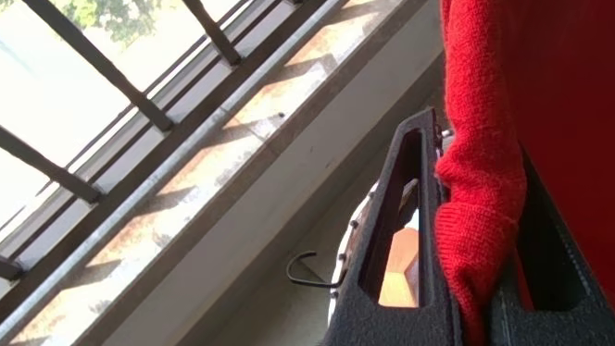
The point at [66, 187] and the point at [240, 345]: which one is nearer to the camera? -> the point at [66, 187]
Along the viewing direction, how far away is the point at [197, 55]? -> approximately 88.5 centimetres
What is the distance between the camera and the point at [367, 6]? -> approximately 91.5 centimetres
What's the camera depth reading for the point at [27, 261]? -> approximately 81.2 centimetres
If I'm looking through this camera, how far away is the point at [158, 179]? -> approximately 87.0 centimetres
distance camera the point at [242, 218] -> approximately 92.9 centimetres
